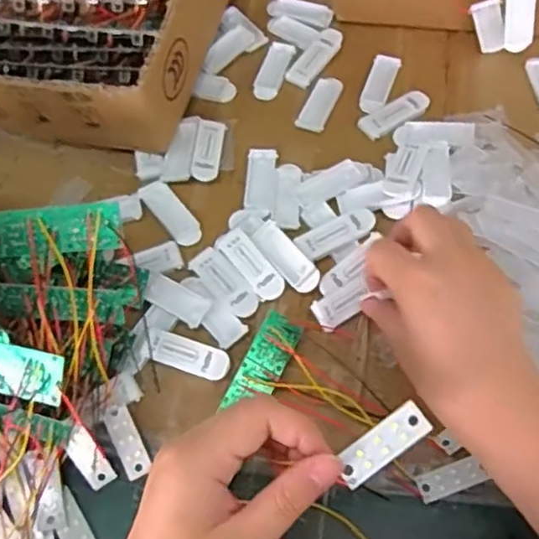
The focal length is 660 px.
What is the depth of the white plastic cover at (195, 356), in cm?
42.3
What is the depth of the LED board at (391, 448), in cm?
30.2
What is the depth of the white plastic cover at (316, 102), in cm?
51.9
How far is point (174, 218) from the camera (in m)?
0.470
